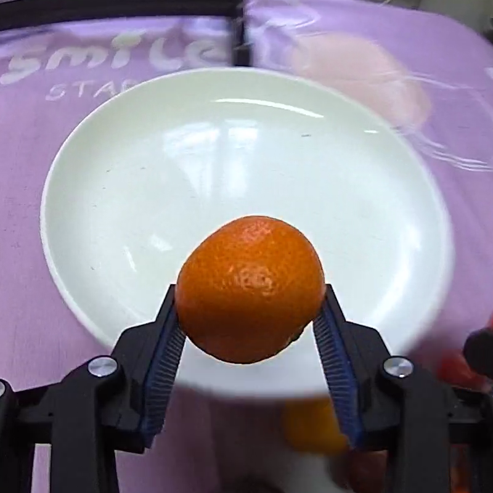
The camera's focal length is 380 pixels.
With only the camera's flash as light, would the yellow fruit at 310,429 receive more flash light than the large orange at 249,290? No.
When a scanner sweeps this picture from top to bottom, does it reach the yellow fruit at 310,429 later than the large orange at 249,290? Yes.
